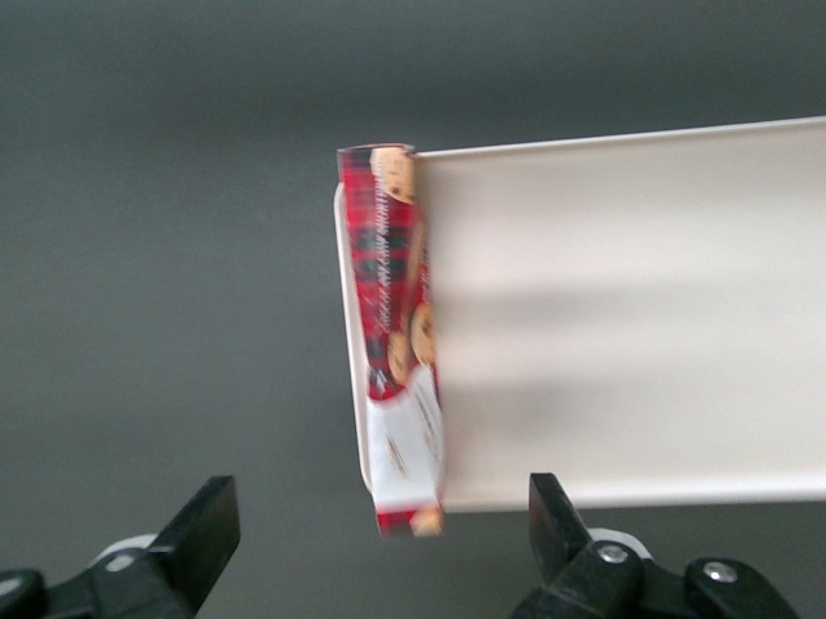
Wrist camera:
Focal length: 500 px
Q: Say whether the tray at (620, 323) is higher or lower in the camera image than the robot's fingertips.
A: higher
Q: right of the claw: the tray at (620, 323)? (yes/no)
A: yes
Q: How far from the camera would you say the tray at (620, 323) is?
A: 36.3 centimetres
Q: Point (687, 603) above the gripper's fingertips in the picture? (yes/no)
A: no
